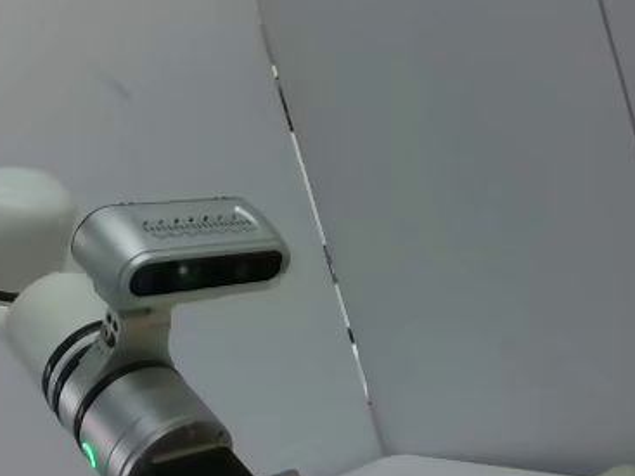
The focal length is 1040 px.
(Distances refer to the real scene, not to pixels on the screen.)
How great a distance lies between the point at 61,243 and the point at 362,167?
470mm

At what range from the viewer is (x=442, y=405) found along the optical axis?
982 mm

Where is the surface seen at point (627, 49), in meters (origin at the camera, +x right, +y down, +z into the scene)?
(0.211, -0.129, 0.726)

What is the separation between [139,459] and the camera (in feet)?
1.473

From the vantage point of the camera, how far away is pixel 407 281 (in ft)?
3.207

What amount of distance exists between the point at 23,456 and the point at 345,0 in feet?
1.629

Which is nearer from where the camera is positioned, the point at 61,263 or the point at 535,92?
the point at 61,263

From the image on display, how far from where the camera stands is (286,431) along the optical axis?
1.037 m

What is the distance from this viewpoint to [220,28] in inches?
40.89

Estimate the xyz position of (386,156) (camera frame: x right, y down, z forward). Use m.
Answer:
(0.063, -0.074, 0.958)

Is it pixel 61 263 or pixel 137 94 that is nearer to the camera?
pixel 61 263

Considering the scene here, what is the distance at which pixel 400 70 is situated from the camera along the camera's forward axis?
91.4 centimetres

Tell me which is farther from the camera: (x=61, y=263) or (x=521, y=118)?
(x=521, y=118)

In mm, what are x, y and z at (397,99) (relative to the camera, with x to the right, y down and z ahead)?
(70, -122, 928)

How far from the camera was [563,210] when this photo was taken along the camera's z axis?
2.641 ft

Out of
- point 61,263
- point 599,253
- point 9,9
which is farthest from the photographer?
point 9,9

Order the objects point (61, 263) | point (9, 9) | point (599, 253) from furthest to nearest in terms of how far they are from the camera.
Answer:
point (9, 9), point (599, 253), point (61, 263)

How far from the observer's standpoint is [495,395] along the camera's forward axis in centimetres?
91.6

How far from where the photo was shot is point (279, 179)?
1057 millimetres

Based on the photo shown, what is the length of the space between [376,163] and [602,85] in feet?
0.886

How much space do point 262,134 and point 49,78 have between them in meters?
0.218

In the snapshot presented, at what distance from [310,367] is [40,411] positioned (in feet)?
0.896

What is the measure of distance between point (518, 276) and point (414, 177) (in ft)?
0.450
